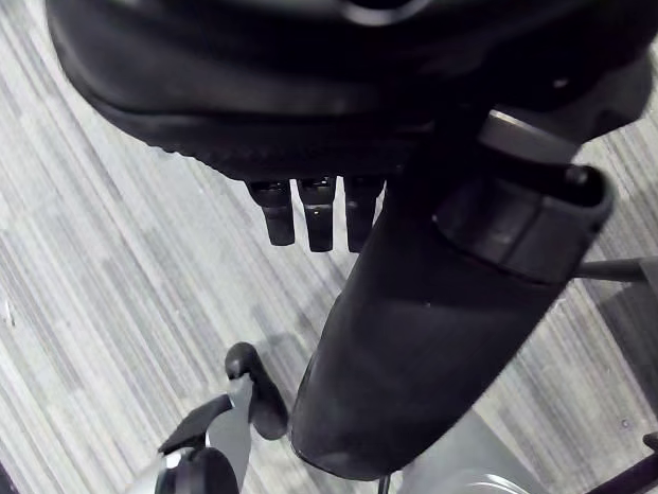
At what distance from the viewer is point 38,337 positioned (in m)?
0.679

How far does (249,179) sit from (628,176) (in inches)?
31.62

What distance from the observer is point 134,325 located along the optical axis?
0.665 m

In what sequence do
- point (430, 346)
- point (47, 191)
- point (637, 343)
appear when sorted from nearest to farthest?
point (430, 346), point (637, 343), point (47, 191)

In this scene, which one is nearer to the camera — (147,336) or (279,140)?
(279,140)

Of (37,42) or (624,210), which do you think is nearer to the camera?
(624,210)

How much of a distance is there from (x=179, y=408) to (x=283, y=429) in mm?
221

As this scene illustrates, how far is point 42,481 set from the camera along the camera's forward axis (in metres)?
0.670

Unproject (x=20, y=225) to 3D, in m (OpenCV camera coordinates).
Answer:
(-0.629, -0.044, 0.684)

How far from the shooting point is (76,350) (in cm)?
67.4

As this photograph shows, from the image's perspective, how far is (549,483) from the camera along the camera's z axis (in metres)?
0.595

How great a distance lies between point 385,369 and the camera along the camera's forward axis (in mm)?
70

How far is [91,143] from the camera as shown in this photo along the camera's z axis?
2.224ft

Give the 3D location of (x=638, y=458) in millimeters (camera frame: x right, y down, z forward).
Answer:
(621, 424, 586)

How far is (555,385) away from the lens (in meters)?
0.599

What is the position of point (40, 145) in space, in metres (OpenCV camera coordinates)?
(-0.585, -0.205, 0.685)

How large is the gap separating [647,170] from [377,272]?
0.831 metres

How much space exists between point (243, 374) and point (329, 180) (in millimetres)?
528

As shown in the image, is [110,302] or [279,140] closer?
[279,140]

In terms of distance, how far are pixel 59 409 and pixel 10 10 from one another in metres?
0.852

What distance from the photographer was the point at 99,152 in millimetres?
676

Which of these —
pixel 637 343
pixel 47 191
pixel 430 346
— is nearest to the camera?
pixel 430 346
